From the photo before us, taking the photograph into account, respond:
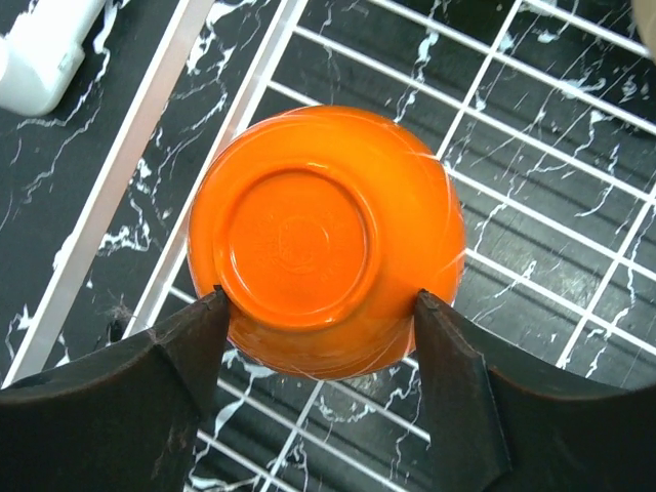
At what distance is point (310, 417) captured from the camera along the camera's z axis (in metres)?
0.243

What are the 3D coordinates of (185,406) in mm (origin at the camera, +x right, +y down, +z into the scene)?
(-34, 38, 106)

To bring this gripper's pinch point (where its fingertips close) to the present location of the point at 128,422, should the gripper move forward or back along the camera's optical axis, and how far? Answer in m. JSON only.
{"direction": "back", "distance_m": 0.071}

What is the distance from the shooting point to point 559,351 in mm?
220

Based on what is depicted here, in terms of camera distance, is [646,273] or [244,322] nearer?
[244,322]

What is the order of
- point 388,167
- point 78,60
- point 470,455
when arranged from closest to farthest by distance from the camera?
point 470,455 < point 388,167 < point 78,60

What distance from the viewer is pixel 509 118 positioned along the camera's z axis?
224 mm

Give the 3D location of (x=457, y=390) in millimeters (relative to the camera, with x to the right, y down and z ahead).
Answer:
(28, 31, 94)

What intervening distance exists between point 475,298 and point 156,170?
0.191m

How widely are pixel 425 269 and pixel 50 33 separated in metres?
0.233

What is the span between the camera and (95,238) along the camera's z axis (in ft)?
0.866

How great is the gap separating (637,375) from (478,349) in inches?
7.04

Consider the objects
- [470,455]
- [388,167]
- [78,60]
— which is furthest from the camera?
[78,60]

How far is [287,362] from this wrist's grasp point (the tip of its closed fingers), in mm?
24

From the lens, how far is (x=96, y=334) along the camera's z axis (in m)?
0.265

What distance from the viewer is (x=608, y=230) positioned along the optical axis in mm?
216

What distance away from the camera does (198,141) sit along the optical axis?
254 mm

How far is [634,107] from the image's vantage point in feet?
0.702

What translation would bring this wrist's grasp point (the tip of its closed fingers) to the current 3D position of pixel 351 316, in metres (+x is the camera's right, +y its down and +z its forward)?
(0.010, 0.003, -0.010)

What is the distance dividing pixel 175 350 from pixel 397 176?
0.085 metres

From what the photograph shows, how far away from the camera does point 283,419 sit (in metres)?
0.245

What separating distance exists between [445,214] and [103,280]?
8.19 inches

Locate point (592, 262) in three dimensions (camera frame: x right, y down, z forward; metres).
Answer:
(0.133, 0.009, 0.218)

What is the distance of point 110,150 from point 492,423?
10.24 inches

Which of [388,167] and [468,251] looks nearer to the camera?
[388,167]

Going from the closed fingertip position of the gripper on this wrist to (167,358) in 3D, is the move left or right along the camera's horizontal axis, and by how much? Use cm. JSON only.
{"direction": "left", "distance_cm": 3.1}

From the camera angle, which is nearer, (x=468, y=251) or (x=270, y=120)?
(x=270, y=120)
